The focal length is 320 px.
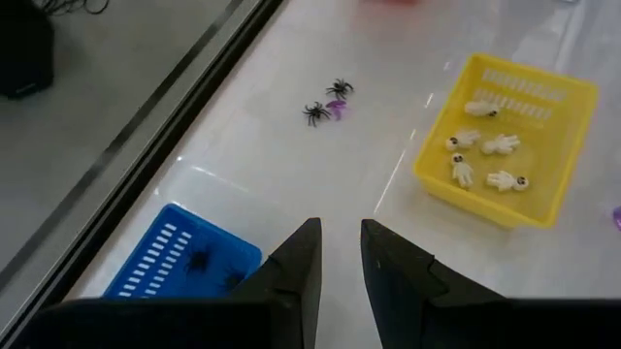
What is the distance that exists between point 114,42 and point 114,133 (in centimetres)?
73.0

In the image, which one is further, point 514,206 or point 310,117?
point 310,117

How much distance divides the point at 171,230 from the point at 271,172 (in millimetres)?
120

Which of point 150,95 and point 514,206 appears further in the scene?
point 150,95

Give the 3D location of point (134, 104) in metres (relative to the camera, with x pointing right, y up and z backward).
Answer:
(-0.951, 0.390, -1.657)

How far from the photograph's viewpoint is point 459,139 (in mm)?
323

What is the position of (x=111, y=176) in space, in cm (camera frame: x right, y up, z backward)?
(-95.5, 0.3, -147.1)

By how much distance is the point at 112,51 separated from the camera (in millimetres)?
1886

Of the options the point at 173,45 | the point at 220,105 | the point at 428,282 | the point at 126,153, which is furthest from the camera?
the point at 173,45

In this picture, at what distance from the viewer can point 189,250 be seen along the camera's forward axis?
12.89 inches

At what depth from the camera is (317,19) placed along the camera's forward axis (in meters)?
0.454

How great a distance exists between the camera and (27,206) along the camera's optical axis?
58.56 inches

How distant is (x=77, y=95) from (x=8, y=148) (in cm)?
44.3

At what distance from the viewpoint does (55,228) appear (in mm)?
1402

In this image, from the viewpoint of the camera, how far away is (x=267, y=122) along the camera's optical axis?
390 millimetres

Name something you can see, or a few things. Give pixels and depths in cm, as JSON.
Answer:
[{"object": "blue basket", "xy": [175, 262], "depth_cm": 32.2}]

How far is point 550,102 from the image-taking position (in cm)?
30.4

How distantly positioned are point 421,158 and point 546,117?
15.4cm
